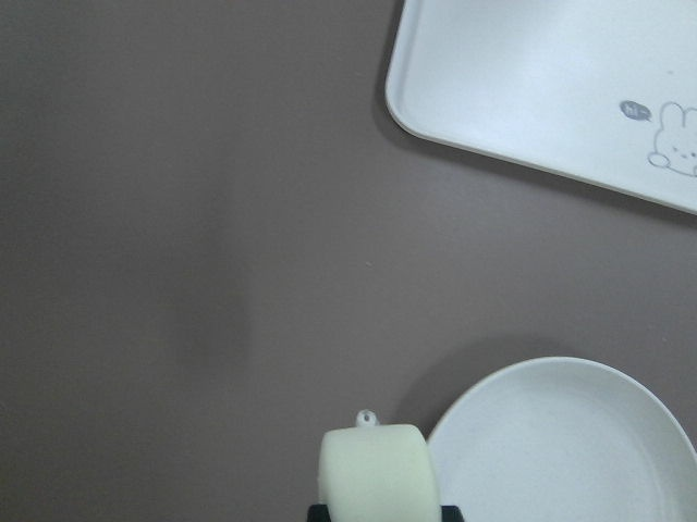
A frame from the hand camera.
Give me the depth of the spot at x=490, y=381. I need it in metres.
The spot at x=490, y=381 sits about 0.305 m away.
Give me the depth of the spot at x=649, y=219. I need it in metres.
The spot at x=649, y=219 sits about 0.386 m away.
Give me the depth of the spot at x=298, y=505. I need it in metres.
The spot at x=298, y=505 sits about 0.298 m away.
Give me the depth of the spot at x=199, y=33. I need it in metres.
The spot at x=199, y=33 sits about 0.352 m away.
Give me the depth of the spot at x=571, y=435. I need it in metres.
The spot at x=571, y=435 sits about 0.332 m away.
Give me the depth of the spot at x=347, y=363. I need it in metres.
The spot at x=347, y=363 sits about 0.321 m away.
